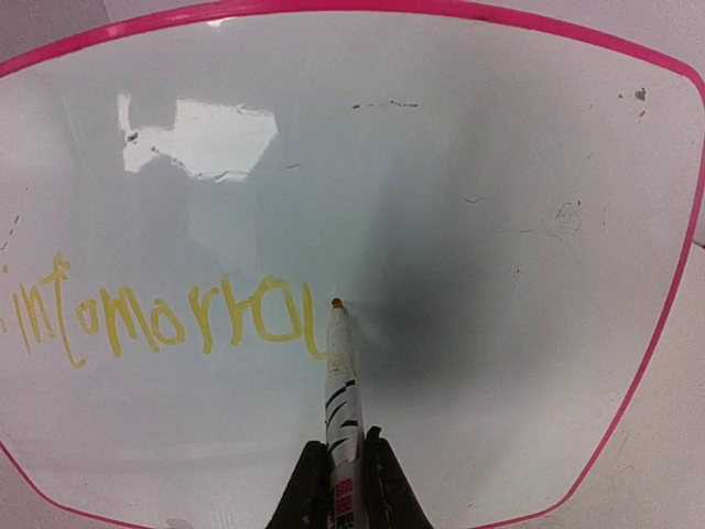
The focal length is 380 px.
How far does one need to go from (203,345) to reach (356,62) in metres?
0.117

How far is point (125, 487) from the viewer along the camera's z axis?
0.191m

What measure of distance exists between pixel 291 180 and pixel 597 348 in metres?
0.160

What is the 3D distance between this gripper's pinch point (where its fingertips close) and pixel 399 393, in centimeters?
6.6

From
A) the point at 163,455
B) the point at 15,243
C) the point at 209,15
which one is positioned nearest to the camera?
the point at 209,15

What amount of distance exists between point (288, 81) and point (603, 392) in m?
0.213

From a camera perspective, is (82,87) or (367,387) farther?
(367,387)

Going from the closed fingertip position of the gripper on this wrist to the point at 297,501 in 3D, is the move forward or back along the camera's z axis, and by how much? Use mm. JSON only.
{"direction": "back", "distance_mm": 29}

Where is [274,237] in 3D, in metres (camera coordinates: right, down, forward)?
(-0.023, -0.010, 0.125)

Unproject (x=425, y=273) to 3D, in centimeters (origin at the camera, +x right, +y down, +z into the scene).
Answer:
(2.9, 0.2, 13.3)

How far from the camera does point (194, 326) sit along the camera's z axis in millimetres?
139

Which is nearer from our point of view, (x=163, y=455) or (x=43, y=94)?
(x=43, y=94)

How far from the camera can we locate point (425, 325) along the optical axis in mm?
142

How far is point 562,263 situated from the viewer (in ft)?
0.441

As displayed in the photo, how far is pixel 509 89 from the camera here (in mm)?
107

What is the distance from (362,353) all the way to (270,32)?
118 mm

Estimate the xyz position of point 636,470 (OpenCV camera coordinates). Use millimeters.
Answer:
(271, 187, 245)

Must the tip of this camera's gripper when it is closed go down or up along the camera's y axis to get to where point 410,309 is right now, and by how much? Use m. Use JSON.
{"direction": "up", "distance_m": 0.036}

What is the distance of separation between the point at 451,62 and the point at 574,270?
3.73 inches

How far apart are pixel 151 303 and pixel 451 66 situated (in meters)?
0.135

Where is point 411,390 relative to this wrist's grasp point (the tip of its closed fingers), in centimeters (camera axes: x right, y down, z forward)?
(2.7, 0.1, 6.2)

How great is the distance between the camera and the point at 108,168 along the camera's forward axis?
112 millimetres

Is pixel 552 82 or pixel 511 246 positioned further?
pixel 511 246

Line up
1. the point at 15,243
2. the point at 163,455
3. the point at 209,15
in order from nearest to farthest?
the point at 209,15 < the point at 15,243 < the point at 163,455

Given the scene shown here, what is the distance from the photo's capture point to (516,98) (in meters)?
0.108

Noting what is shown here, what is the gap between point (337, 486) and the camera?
0.246 ft

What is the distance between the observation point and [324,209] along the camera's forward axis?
12.2cm
